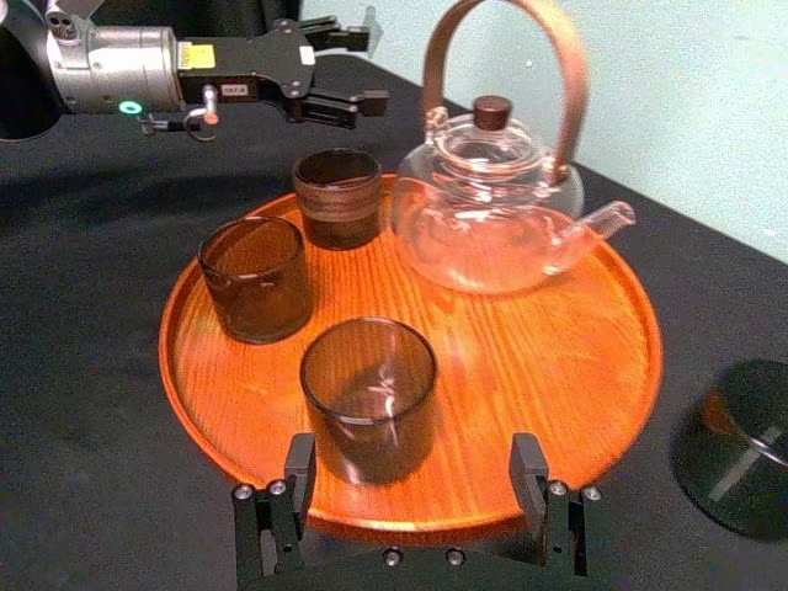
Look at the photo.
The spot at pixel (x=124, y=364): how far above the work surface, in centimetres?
0.0

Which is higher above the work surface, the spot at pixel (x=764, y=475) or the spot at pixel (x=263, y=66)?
spot at pixel (x=263, y=66)

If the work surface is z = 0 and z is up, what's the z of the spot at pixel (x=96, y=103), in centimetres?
12.2

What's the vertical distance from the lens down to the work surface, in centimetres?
23.8

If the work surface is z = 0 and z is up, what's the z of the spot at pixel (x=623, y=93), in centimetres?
7.8

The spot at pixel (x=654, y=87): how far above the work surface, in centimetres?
9.1

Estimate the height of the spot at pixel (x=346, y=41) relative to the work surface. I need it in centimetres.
13.4

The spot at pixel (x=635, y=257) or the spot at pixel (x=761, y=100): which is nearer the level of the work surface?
spot at pixel (x=635, y=257)

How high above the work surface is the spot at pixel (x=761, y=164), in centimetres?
6.1

